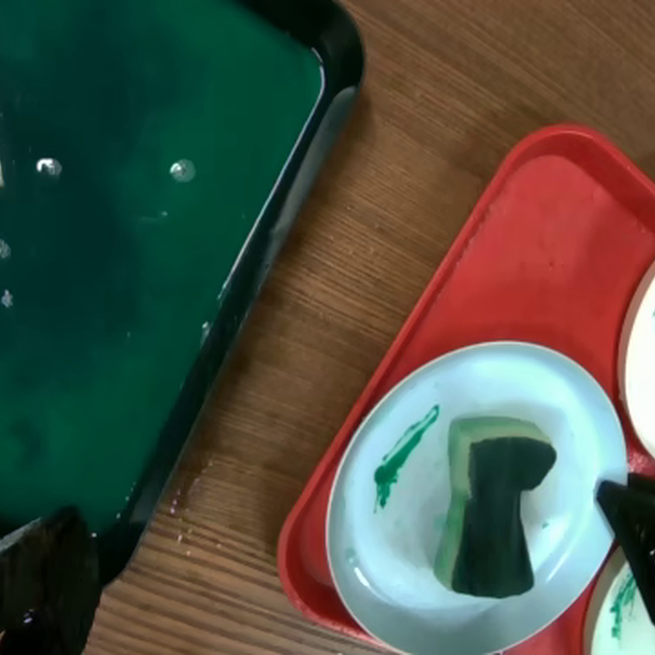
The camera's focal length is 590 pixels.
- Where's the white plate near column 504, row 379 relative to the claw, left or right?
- right
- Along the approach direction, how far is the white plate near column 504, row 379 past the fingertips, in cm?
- 21.6 cm
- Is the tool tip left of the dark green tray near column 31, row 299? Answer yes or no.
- no
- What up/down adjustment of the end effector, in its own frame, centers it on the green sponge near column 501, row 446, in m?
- 0.117 m down
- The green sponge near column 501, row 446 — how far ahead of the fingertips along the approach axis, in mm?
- 177 mm
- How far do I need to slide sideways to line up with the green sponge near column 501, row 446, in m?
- 0.057 m to the right
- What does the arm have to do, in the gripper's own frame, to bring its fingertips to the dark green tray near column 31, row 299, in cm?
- 15.4 cm to the left / 2.8 cm down / 16.1 cm forward
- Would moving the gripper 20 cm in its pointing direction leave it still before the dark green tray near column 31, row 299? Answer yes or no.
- no
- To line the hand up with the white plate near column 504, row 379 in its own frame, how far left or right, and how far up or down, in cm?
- 6.4 cm to the right / 10.0 cm down
